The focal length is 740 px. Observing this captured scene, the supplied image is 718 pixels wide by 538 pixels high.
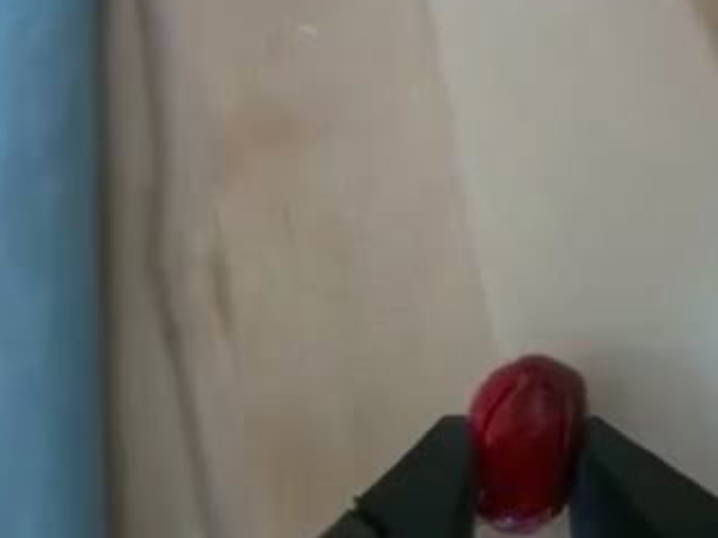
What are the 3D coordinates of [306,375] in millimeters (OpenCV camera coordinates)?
(-8, 18, 125)

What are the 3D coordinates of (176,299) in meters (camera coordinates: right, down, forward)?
(-0.032, 0.006, 0.135)

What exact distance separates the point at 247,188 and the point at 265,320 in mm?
24

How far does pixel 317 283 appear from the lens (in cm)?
12.8

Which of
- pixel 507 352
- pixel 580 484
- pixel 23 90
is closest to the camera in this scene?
pixel 580 484

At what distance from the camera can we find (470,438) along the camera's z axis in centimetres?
9.6

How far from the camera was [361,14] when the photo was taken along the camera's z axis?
5.43 inches

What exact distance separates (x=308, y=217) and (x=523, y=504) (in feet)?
0.201

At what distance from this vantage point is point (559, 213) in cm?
11.9

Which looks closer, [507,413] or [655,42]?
[507,413]

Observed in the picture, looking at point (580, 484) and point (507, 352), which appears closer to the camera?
point (580, 484)

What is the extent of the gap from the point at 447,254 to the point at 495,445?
0.119ft

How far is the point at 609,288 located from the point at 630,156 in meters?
0.022

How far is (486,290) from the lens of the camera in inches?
4.69

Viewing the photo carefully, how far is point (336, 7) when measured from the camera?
0.140 m

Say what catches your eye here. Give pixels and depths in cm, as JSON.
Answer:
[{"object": "small dark-red berry", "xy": [527, 443], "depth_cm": 9.7}]

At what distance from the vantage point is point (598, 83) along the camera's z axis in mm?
122

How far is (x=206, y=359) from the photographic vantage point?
13.1 centimetres
